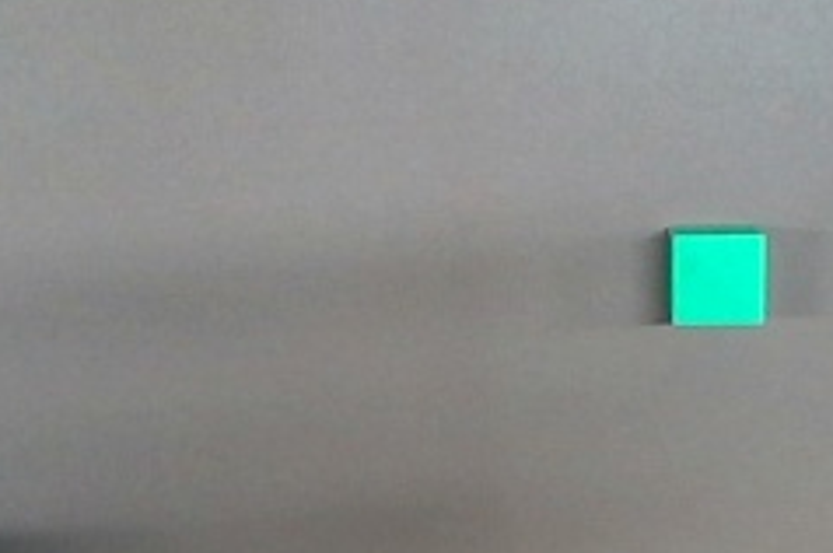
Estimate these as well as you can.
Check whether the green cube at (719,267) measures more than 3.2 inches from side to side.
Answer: no
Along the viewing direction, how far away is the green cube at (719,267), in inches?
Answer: 20.4 inches
